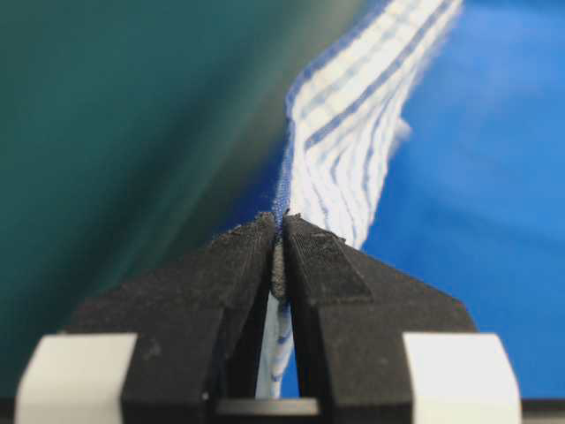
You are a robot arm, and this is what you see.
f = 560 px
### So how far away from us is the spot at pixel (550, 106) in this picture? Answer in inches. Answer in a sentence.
That's 18.0 in.

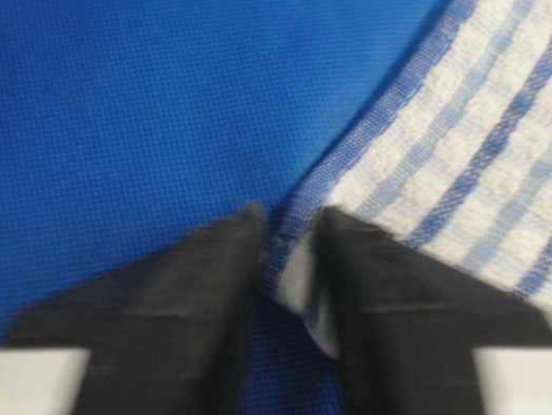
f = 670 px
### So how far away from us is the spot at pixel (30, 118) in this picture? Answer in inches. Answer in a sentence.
That's 5.5 in.

